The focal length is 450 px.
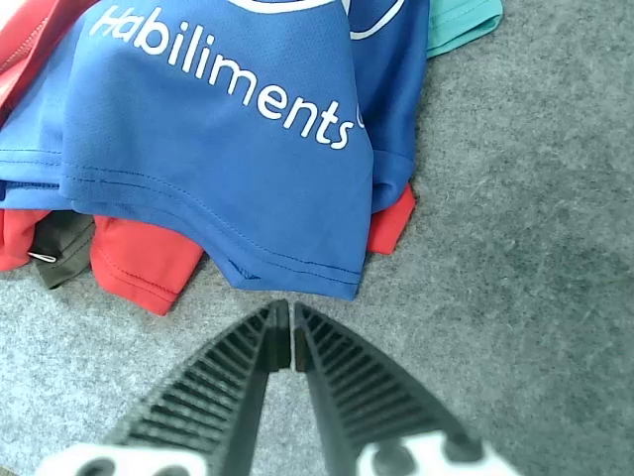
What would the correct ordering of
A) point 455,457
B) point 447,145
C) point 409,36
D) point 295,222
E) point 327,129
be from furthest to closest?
point 447,145
point 409,36
point 295,222
point 327,129
point 455,457

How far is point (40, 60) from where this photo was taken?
8.89 inches

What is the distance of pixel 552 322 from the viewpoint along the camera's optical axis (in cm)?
25.4

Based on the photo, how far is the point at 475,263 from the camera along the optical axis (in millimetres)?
263

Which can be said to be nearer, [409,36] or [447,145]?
[409,36]

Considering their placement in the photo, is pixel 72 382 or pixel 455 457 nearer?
pixel 455 457

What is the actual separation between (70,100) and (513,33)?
0.252 meters

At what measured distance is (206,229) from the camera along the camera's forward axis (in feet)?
0.754

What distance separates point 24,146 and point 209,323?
0.459ft

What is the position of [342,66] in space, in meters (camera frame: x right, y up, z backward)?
(0.011, 0.071, -0.186)

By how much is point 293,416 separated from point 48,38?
24.1cm

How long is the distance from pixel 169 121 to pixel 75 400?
0.198 meters

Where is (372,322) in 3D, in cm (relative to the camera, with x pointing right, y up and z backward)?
(3.4, -5.0, -26.7)

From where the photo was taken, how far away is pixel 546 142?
26.6 centimetres

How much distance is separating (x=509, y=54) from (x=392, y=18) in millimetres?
93

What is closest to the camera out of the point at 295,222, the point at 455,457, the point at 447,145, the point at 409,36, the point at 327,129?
the point at 455,457

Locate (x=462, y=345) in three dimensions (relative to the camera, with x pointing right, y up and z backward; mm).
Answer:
(85, -62, -259)

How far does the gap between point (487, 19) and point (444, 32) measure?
0.025 metres

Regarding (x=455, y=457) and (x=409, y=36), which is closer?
(x=455, y=457)

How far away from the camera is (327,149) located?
200mm

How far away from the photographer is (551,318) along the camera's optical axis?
0.255 metres

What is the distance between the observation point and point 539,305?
0.841 ft

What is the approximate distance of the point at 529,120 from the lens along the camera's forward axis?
269mm
